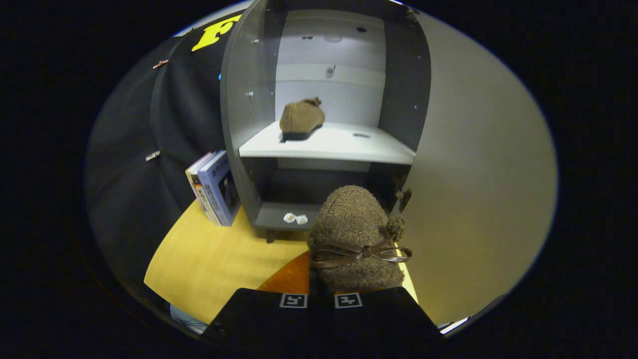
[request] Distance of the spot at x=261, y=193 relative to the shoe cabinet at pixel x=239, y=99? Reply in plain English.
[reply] The vector from the shoe cabinet at pixel x=239, y=99 to the spot at x=261, y=193 has a length of 27.2 cm.
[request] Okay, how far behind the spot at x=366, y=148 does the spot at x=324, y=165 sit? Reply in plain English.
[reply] Measured from the camera, the spot at x=324, y=165 sits behind the spot at x=366, y=148 by 31.1 cm.
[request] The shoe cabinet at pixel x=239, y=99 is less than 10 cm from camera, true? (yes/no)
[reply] No.
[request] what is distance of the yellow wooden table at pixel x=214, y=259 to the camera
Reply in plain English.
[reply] The estimated depth of the yellow wooden table at pixel x=214, y=259 from the camera is 34.8 cm.
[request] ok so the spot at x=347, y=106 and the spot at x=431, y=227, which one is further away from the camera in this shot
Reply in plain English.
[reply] Given the spot at x=347, y=106 and the spot at x=431, y=227, the farther one from the lens is the spot at x=347, y=106.
